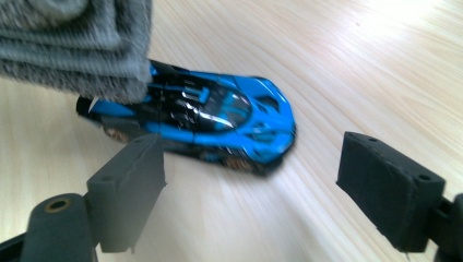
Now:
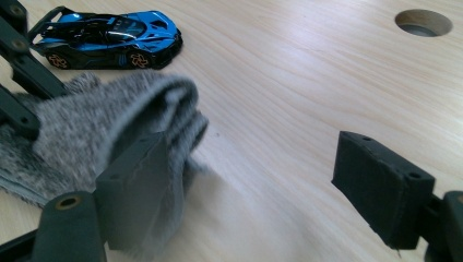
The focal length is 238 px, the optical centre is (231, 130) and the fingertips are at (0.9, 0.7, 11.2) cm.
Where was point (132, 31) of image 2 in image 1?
[231, 111]
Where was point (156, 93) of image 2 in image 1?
out of view
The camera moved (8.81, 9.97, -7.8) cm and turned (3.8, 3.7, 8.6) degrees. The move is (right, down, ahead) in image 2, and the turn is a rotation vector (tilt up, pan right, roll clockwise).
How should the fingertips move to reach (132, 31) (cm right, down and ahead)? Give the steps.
Match in image 1: (231, 111)
Lens distortion: small
With the camera's turn undone = (231, 111) rotated by (-3.8, -3.7, -8.6) degrees = (214, 128)
Shift in y = 128 − 31 = 97 px
Pixels from centre = 128 − 130 = -2 px
Depth = (focal length × move down − pixels from centre × move ahead) ÷ shift = (238 × 9.97 − (-2) × (-7.8)) ÷ 97 = (2372.86 − 15.6) ÷ 97 = 2357.26 ÷ 97 = 24.3 cm
Right of the camera = (x − centre x) × depth ÷ focal length = (132 − 231) × 24.3 ÷ 238 = -10.1 cm
Down from the camera = (y − centre y) × depth ÷ focal length = (31 − 130) × 24.3 ÷ 238 = -10.1 cm
From the fingertips = (right, down, depth) − fingertips = (-10.1, -10.1, 24.3) − (0.9, 0.7, 11.2) = (-11.0, -10.8, 13.1) cm
If I closed now, would that point be between the fingertips? no
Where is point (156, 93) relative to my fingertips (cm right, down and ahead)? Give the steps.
Match in image 1: out of view, so can't triangulate
Depth ≈ 12.4 cm
Right of the camera = (x − centre x) × depth ÷ focal length = (156 − 231) × 12.4 ÷ 238 = -3.9 cm
Down from the camera = (y − centre y) × depth ÷ focal length = (93 − 130) × 12.4 ÷ 238 = -1.9 cm
From the fingertips = (right, down, depth) − fingertips = (-3.9, -1.9, 12.4) − (0.9, 0.7, 11.2) = (-4.8, -2.6, 1.2) cm
If I closed now, would that point be between the fingertips? no
